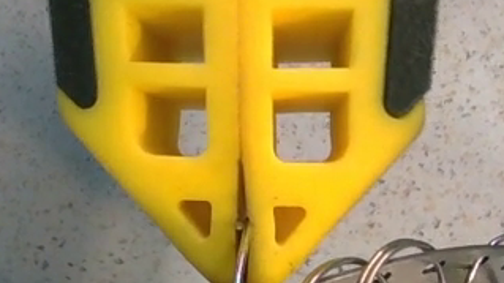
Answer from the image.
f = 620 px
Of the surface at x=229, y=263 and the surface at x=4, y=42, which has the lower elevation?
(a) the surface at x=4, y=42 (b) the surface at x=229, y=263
a
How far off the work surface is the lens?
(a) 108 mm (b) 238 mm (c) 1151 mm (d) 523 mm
b
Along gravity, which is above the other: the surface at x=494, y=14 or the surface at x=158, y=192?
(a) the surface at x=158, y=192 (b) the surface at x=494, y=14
a
